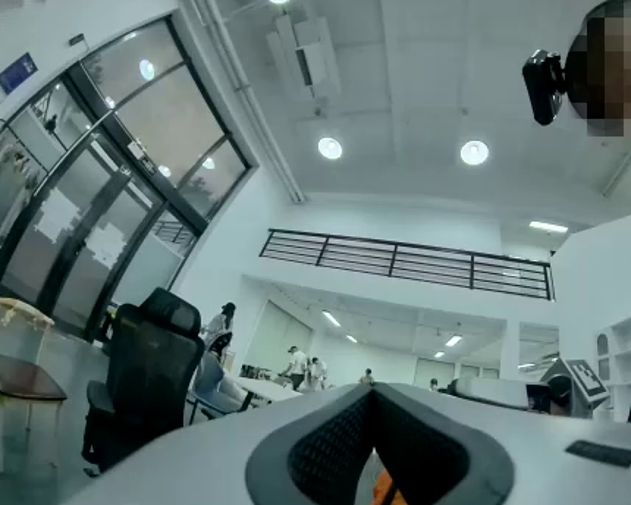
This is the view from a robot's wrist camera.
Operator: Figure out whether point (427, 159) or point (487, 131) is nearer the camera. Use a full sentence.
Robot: In this photo, of point (487, 131) and point (427, 159), the one closer to the camera is point (487, 131).
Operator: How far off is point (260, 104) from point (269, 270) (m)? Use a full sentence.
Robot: Between point (269, 270) and point (260, 104), the distance is 3.66 metres.
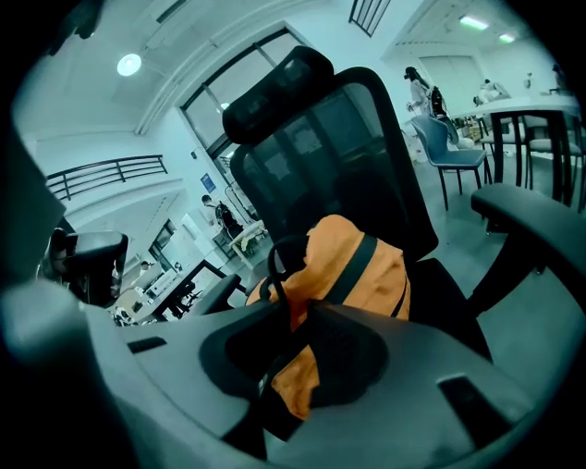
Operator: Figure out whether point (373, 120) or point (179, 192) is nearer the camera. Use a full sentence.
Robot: In this photo, of point (179, 192) and point (373, 120), the one closer to the camera is point (373, 120).
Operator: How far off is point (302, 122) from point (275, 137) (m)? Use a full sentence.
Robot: Between point (275, 137) and point (302, 122), the distance is 0.09 metres.
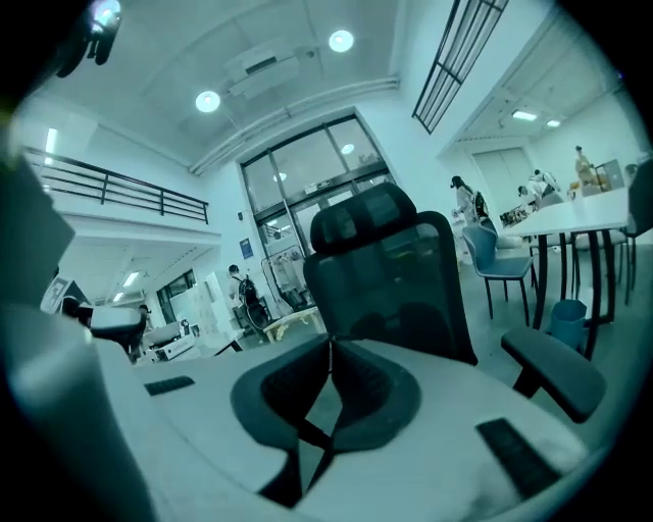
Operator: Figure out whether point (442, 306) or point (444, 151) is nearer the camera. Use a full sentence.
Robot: In this photo, of point (444, 151) and point (442, 306), the one closer to the camera is point (442, 306).
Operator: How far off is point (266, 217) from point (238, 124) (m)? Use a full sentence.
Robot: Between point (238, 124) and point (266, 217), the distance is 2.61 metres.
